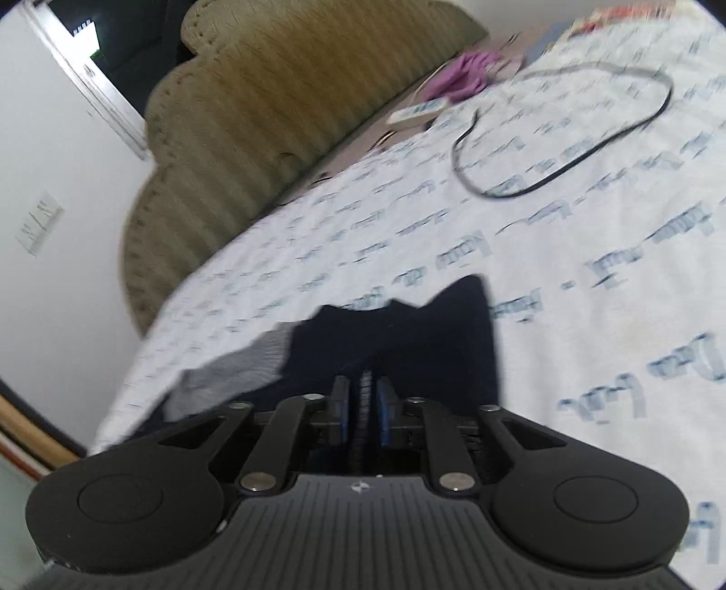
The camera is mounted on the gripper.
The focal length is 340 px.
What is the true 3D distance from the surface at (515, 371) to the surface at (422, 174), in millimeters? Roughly is fine.
approximately 279 millimetres
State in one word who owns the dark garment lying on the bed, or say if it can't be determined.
Unknown
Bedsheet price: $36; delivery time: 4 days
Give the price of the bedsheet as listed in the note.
The bedsheet is listed at $36.
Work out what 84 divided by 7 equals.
84 divided by 7 equals 12.
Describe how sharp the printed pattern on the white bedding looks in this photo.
The printed pattern looks soft and somewhat blurry.
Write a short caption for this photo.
Robot gripper facing clothing on a bed
